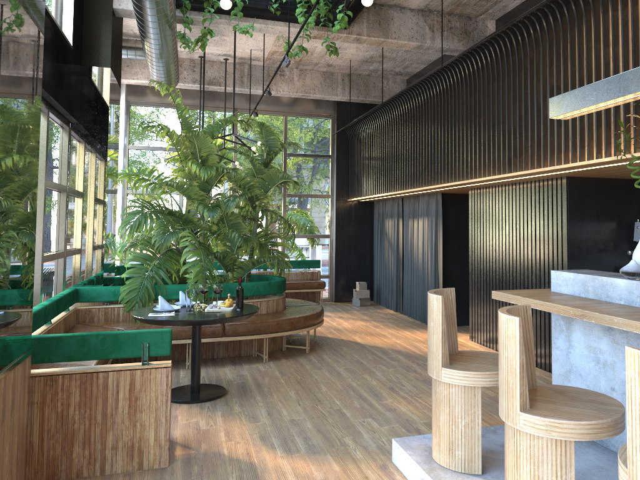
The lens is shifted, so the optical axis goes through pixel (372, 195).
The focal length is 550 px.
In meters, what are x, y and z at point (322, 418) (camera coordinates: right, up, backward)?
(-0.39, -1.75, -4.36)

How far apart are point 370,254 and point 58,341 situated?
26.9 ft

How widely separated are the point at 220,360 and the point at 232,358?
0.14m

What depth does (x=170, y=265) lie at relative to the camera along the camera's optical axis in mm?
6442

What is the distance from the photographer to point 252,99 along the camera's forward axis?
1084 cm

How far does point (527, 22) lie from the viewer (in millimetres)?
5266

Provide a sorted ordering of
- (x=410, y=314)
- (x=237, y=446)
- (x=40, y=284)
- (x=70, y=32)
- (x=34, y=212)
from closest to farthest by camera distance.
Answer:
(x=34, y=212)
(x=237, y=446)
(x=40, y=284)
(x=70, y=32)
(x=410, y=314)

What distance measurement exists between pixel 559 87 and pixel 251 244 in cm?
383

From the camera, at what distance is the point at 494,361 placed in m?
3.29

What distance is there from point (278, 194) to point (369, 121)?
2.47m

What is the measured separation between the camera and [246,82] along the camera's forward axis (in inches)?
396

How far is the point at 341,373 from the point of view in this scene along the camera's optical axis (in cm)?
571

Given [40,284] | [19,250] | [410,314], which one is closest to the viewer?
[19,250]

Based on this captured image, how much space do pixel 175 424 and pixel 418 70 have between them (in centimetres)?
780

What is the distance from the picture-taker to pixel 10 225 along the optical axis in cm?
285

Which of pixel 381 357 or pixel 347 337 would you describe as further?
pixel 347 337

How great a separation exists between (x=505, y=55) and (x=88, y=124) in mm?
4582

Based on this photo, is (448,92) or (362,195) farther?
(362,195)

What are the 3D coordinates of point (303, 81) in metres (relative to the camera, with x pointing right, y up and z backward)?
(-1.30, 2.14, -10.39)

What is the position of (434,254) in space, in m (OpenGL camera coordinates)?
(0.92, -0.88, -8.35)

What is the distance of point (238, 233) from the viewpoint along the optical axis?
654cm

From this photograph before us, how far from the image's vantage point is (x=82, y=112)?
612cm
